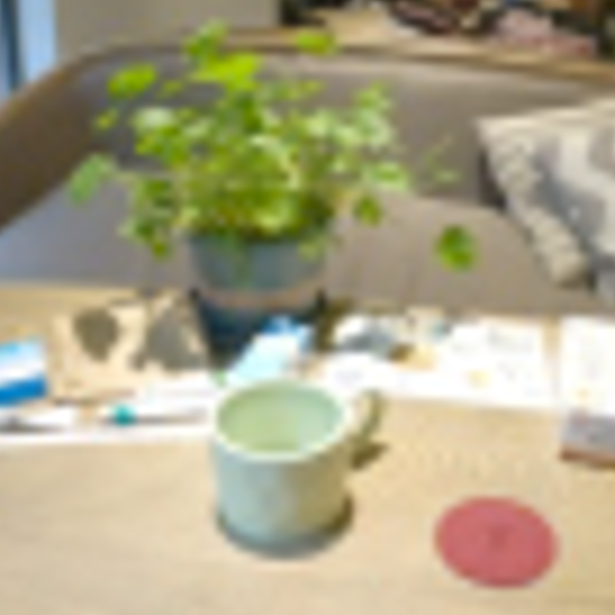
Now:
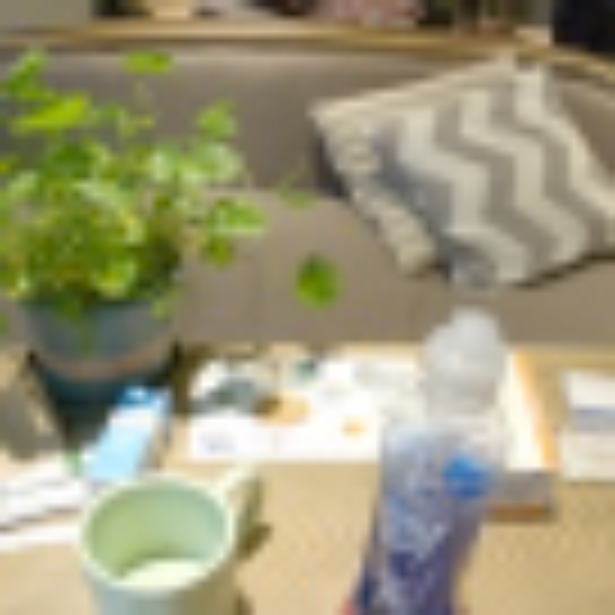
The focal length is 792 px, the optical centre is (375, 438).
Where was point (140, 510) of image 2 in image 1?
[268, 408]
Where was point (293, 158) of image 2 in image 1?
[457, 165]
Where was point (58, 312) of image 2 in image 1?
[219, 244]
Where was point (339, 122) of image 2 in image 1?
[502, 137]
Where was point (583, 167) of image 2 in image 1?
out of view
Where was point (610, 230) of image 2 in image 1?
out of view
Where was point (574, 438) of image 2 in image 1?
out of view
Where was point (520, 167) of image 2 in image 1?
out of view
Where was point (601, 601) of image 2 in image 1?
out of view
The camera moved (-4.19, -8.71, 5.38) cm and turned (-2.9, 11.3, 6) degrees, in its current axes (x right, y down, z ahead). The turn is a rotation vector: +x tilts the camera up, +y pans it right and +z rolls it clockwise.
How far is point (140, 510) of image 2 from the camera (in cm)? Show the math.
Same point in image 1: (268, 408)
Lens distortion: too large to triangulate
Depth ≈ 51.6 cm
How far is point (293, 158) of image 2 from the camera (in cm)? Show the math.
Same point in image 1: (457, 165)
Lens distortion: too large to triangulate
Depth ≈ 155.8 cm
